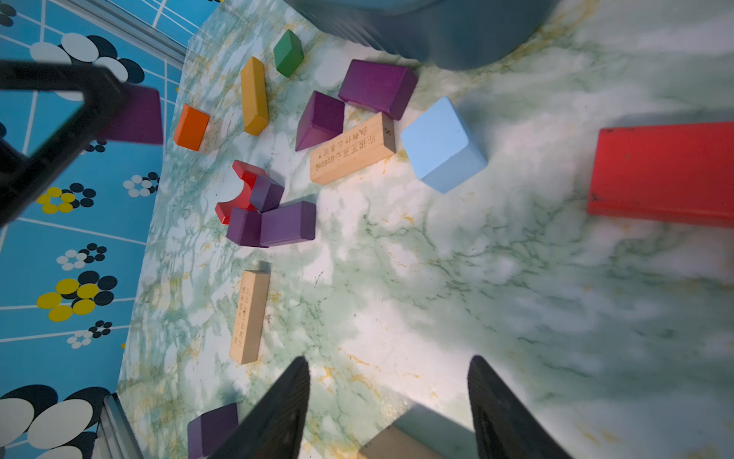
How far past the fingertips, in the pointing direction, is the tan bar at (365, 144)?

Approx. 4.6 in.

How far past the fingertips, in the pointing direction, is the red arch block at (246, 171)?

Approx. 7.0 in.

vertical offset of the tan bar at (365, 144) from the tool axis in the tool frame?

Up: 2.2 in.

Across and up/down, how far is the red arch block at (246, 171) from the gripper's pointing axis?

Left: 5.2 in, up: 0.8 in.

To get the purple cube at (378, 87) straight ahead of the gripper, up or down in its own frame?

Up.

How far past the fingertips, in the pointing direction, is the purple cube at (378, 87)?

Approx. 5.2 in.

